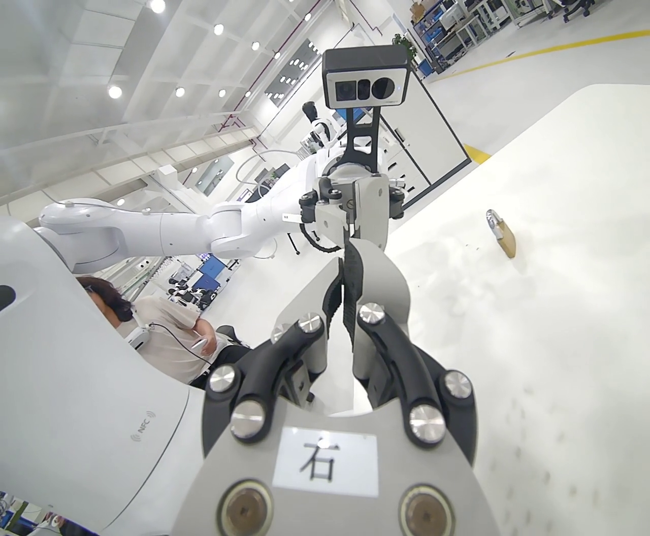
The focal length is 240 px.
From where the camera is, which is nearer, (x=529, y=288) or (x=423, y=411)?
(x=423, y=411)

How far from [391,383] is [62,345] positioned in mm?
413

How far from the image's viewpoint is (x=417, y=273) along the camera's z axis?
1.375 feet

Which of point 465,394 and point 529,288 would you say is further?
point 529,288

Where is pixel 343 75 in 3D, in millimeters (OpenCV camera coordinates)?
(14, -131, 177)

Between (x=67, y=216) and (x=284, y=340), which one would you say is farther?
(x=67, y=216)

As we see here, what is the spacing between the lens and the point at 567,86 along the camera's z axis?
1.66 m

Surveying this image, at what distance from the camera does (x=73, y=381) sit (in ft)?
0.89

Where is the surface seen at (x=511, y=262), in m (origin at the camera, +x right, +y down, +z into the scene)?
(0.233, 0.011, 0.295)

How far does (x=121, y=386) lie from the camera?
1.017ft

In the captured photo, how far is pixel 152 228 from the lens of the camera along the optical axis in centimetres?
42.9

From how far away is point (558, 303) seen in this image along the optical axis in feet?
0.73

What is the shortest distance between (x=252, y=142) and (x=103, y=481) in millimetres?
6093

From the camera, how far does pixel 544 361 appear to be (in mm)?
201

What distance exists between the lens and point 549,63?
207.4cm

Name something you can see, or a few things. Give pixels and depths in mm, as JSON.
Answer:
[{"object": "lock", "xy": [500, 234], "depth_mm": 295}]

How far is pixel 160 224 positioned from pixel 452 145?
2.18m

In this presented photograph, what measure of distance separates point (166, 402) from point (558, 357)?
47.4cm
